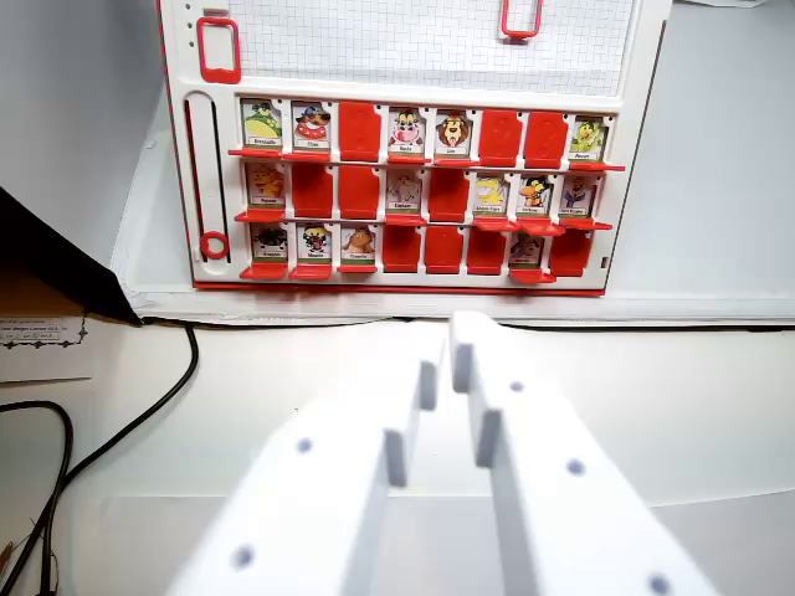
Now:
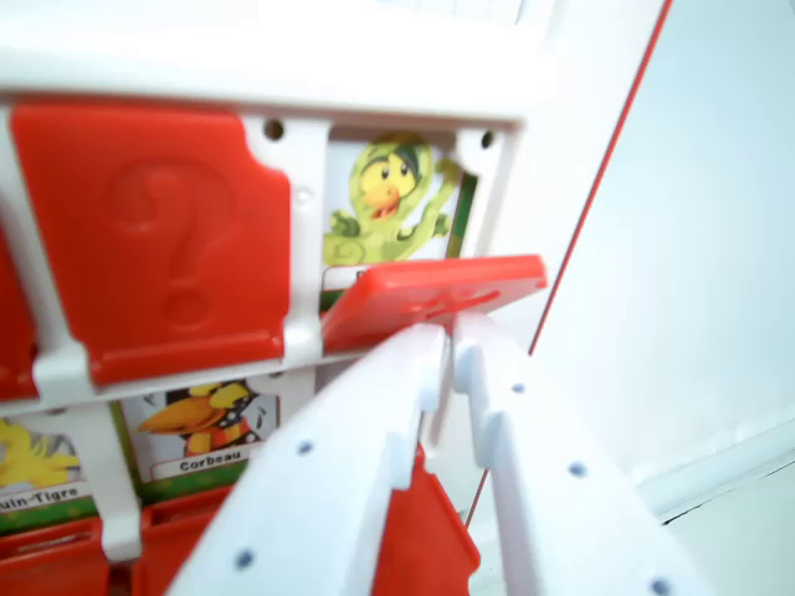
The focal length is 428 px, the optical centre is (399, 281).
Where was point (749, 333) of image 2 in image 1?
[769, 235]
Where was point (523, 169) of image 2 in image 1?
[619, 123]
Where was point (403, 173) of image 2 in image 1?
[589, 128]
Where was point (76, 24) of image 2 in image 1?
[543, 99]
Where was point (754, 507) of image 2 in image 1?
out of view
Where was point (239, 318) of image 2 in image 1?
[552, 155]
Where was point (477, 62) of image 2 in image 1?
[607, 101]
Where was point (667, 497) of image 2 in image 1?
[721, 313]
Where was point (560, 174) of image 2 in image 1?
[629, 125]
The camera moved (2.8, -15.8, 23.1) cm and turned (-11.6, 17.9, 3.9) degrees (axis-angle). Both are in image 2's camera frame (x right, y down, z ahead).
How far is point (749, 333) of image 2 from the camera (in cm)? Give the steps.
Match in image 1: (769, 235)
Lens distortion: small
Corrected for the turn = (769, 235) rotated by (11.6, -17.9, -3.9) degrees = (584, 143)
Shift in y = 143 - 333 = -190 px
Pixels from centre = 143 - 281 = -138 px
Depth = (focal length · move down - pixels from centre · move ahead) / shift = (428 · (-15.8) - (-138) · 23.1) / (-190) = (-6762.4 - (-3187.8)) / (-190) = -3574.6 / (-190) = 18.8 cm
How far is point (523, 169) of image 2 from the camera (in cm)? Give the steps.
Match in image 1: (619, 123)
Lens distortion: small
Corrected for the turn = (619, 123) rotated by (11.6, -17.9, -3.9) degrees = (468, 27)
Shift in y = 27 - 169 = -142 px
Pixels from centre = 27 - 281 = -254 px
Depth = (focal length · move down - pixels from centre · move ahead) / shift = (428 · (-15.8) - (-254) · 23.1) / (-142) = (-6762.4 - (-5867.4)) / (-142) = -895 / (-142) = 6.3 cm
